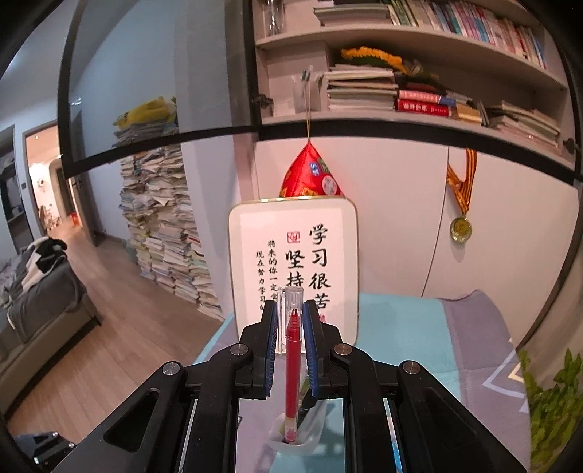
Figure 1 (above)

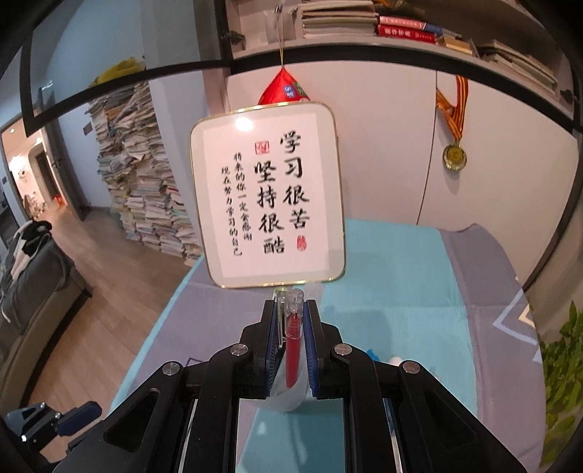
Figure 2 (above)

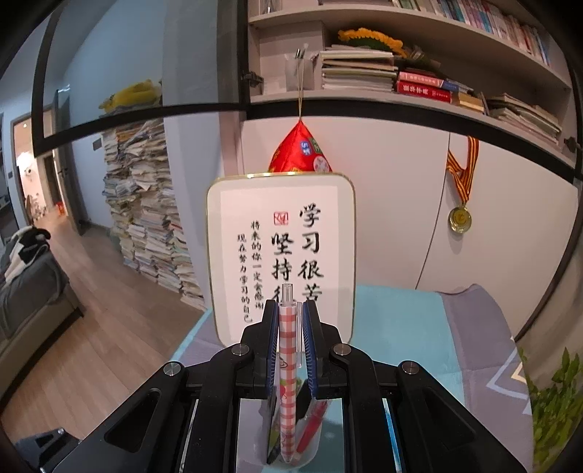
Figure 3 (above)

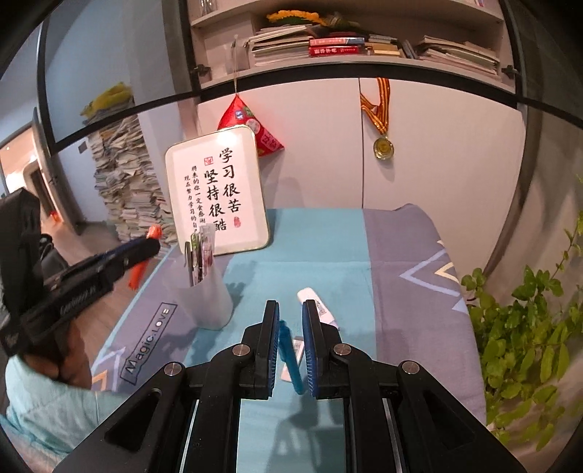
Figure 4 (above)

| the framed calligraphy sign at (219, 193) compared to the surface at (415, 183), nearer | framed calligraphy sign at (219, 193) |
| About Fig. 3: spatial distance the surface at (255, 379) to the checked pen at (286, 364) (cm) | 4.9 |
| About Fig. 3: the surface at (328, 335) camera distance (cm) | 8.9 |
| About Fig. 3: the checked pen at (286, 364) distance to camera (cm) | 11.2 |
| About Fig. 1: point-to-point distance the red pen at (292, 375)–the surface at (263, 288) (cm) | 21.3 |
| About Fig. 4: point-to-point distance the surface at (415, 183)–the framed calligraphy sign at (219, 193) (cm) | 53.5 |
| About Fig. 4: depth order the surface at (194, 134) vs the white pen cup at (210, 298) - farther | surface at (194, 134) |
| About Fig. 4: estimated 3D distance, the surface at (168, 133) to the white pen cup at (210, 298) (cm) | 66.0 |
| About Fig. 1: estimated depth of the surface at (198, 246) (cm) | 97.1 |
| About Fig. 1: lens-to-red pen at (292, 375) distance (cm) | 12.4 |
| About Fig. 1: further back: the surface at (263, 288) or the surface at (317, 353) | surface at (263, 288) |
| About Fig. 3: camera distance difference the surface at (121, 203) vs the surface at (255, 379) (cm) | 95.5 |
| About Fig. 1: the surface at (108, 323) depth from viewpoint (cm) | 103.7 |
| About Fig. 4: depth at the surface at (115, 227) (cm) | 136.6 |
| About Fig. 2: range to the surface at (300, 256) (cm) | 29.7 |
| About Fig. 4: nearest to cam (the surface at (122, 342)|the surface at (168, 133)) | surface at (122, 342) |
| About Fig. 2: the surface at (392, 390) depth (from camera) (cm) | 6.3 |
